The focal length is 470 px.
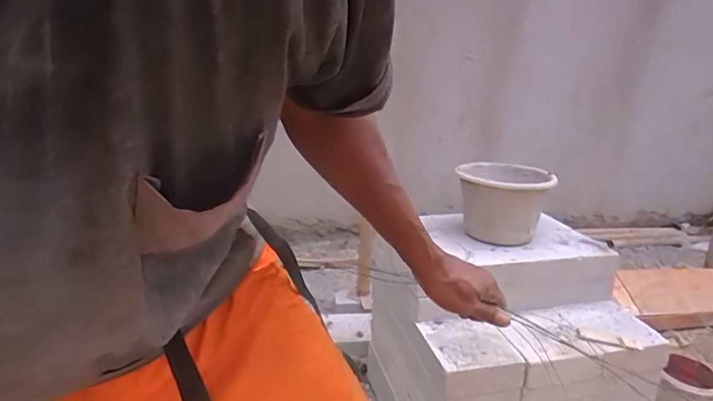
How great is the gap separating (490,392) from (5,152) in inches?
42.82

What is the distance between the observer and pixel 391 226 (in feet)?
1.77

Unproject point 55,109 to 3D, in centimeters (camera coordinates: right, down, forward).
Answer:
(-12.3, -3.7, 19.1)

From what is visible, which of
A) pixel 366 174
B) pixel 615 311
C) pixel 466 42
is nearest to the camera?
pixel 366 174

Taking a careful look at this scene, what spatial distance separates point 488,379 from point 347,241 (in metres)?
1.57

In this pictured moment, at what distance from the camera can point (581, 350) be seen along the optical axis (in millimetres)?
1121

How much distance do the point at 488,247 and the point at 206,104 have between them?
45.80 inches

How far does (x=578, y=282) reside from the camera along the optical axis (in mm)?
1292

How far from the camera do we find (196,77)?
226 mm

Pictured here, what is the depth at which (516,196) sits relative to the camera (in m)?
1.22

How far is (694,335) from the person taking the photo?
1823 millimetres

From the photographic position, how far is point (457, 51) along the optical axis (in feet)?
7.94

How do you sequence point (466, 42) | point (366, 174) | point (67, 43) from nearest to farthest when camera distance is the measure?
point (67, 43) → point (366, 174) → point (466, 42)

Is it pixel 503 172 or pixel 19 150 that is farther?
pixel 503 172

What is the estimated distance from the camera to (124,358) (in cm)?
31.5

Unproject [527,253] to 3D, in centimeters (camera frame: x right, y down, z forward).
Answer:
(45.5, 14.0, 124.7)

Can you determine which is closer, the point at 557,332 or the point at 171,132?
the point at 171,132

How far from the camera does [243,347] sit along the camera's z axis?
52.2cm

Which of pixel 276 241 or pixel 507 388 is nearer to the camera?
pixel 276 241

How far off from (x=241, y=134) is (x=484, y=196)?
3.608ft

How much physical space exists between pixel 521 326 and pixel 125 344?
1.02 m

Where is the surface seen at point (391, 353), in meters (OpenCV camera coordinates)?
(0.105, 0.462, 1.410)

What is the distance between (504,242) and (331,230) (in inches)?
56.58
